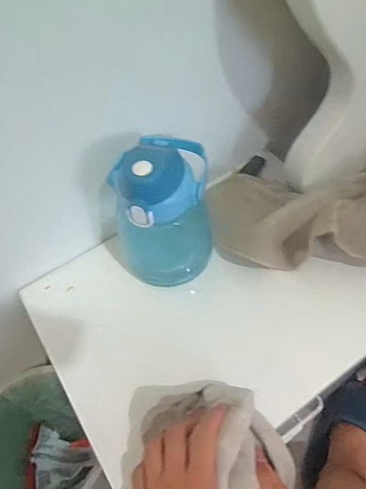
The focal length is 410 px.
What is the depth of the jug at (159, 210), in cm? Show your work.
Edge pixels: (155, 135), (164, 287)
Real size ≈ 18.9 cm
Size in pixels = √((164 - 155)² + (287 - 135)²) = 152 px
Depth = focal length · real size / size in pixels = 410 · 18.9 / 152 = 51.0 cm
